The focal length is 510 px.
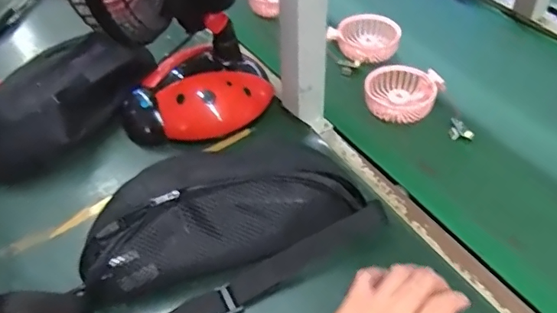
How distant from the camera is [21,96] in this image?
0.606m

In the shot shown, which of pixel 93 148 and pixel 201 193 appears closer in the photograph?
pixel 201 193

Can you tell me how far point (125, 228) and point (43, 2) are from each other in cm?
59.4

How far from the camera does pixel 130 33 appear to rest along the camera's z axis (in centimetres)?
52.0

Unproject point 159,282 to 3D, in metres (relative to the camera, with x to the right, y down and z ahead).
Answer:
(-0.111, 0.118, 0.471)

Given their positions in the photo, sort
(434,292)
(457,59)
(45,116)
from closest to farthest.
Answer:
(434,292) < (45,116) < (457,59)

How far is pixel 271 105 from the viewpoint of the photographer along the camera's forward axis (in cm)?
64.9

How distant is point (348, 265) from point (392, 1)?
0.682 meters

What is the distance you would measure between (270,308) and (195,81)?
29.3cm

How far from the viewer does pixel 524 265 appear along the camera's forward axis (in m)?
0.589

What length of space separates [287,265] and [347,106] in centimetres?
32.9

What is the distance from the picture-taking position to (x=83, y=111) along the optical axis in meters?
0.624

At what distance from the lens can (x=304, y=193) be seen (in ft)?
1.647

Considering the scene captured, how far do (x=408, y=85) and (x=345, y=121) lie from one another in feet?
0.373

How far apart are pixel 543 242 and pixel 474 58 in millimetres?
496

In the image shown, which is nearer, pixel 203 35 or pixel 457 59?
pixel 203 35

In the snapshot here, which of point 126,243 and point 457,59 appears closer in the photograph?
point 126,243

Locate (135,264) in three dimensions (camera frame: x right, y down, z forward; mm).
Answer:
(-133, 100, 470)

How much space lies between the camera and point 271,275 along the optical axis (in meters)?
0.482

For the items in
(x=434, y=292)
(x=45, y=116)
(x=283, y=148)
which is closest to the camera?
(x=434, y=292)

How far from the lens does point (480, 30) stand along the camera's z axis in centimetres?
95.1

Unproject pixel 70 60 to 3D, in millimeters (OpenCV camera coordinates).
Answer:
(-257, -118, 649)

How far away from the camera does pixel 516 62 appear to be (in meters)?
0.897
